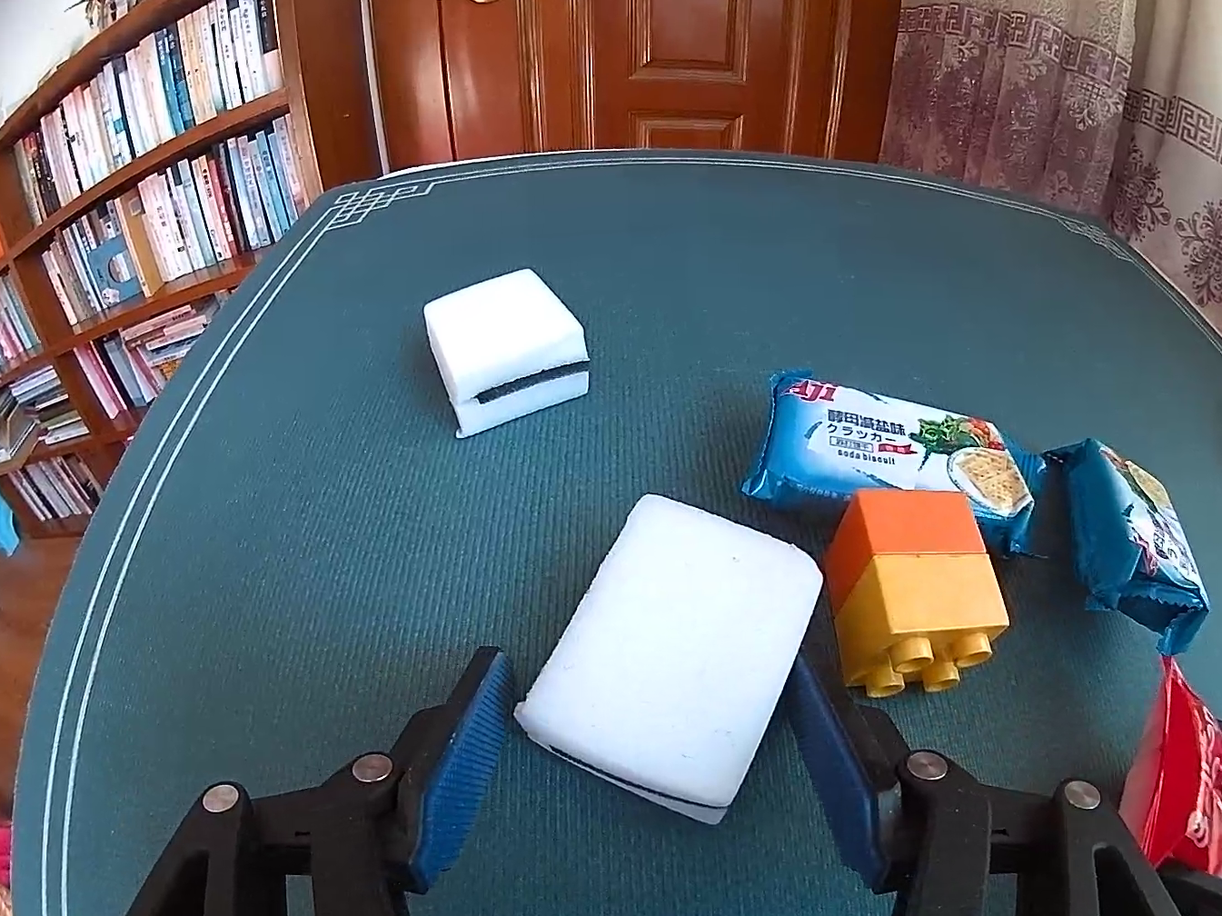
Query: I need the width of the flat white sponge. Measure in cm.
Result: 4.4 cm
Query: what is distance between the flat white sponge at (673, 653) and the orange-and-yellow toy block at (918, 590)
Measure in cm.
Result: 5.4 cm
